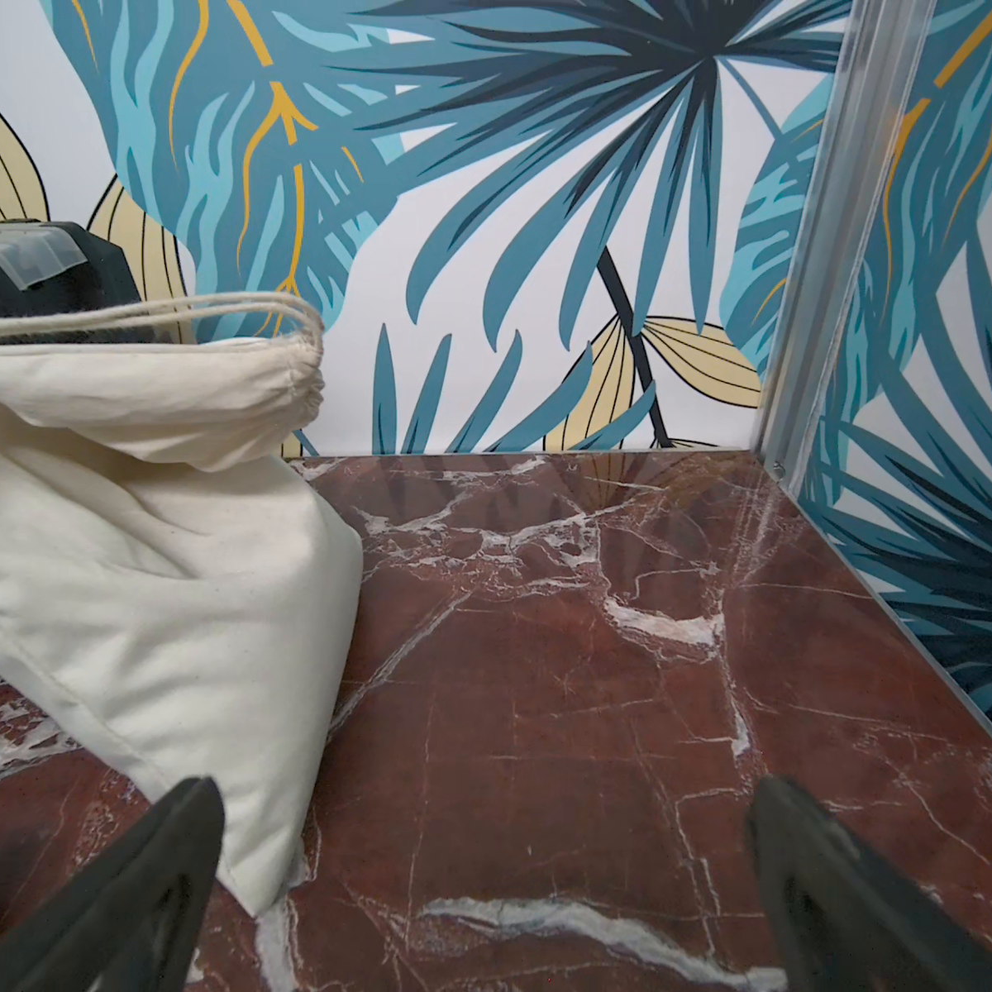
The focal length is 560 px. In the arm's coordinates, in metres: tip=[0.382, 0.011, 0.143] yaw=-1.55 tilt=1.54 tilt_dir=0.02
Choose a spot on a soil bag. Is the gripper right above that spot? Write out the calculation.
Soil bag: at (114, 532)
Spot straight below the gripper: below the picture
Error right in the picture ≈ -0.127 m
Error up in the picture ≈ 0.100 m
Picture right, in the arm's axes = (cos(yaw), sin(yaw)) = (cos(-1.55), sin(-1.55)) = (0.021, -1.000)
Picture up, in the arm's axes = (-sin(yaw), cos(yaw)) = (1.000, 0.021)
Move = error right × picture right + error up × picture up = -0.127 × (0.021, -1.000) + 0.100 × (1.000, 0.021) = (0.097, 0.129) m
New position = tip + move = (0.382, 0.011) + (0.097, 0.129) = (0.479, 0.140) m
Distance to move = √(0.097² + 0.129²) = 0.161 m
Lined up (within 0.02 m)? 0.161 ≥ 0.02, so no
